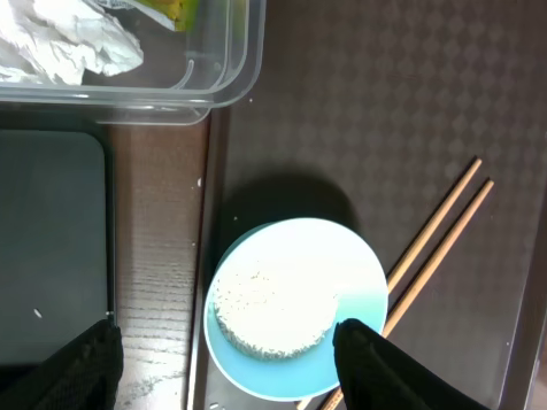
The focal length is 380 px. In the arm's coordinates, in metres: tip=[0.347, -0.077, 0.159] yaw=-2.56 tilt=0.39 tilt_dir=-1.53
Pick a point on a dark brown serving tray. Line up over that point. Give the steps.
Dark brown serving tray: at (408, 86)
Where the gripper would land: (175, 225)
Gap right in the picture ≈ 0.169 m
Gap up in the picture ≈ 0.099 m
Picture right, in the arm's axes = (cos(yaw), sin(yaw)) = (cos(-2.56), sin(-2.56)) = (-0.836, -0.549)
Picture up, in the arm's axes = (-sin(yaw), cos(yaw)) = (0.549, -0.836)
Move = gap right × picture right + gap up × picture up = 0.169 × (-0.836, -0.549) + 0.099 × (0.549, -0.836) = (-0.087, -0.176) m
Target = tip + move = (0.347, -0.077) + (-0.087, -0.176) = (0.260, -0.253) m
Distance to move = √((-0.087)² + (-0.176)²) = 0.196 m
Lined up to begin with (within 0.02 m)? 0.196 ≥ 0.02, so no
